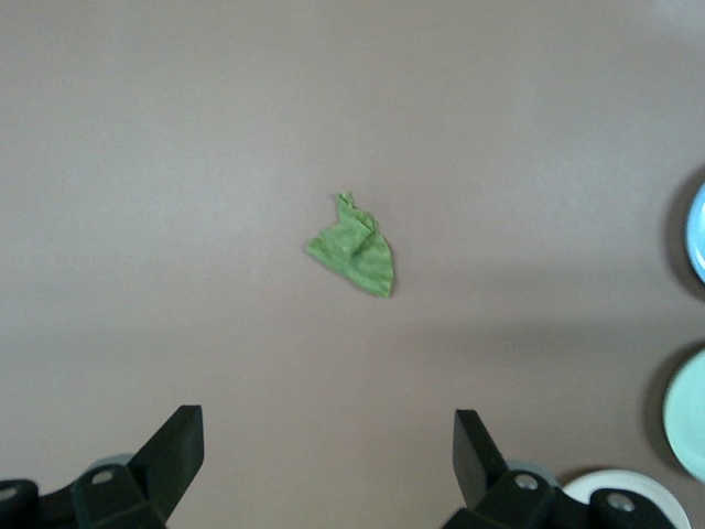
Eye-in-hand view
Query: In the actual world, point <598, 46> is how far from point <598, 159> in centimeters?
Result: 13.7 centimeters
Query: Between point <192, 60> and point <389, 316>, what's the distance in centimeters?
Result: 41.1 centimeters
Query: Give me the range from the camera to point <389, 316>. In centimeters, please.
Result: 55.9 centimeters
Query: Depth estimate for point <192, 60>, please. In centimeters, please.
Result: 53.3 centimeters
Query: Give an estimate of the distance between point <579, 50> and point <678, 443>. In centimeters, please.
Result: 51.6 centimeters
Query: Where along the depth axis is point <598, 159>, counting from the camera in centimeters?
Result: 53.7 centimeters
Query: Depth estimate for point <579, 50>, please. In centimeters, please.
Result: 52.5 centimeters
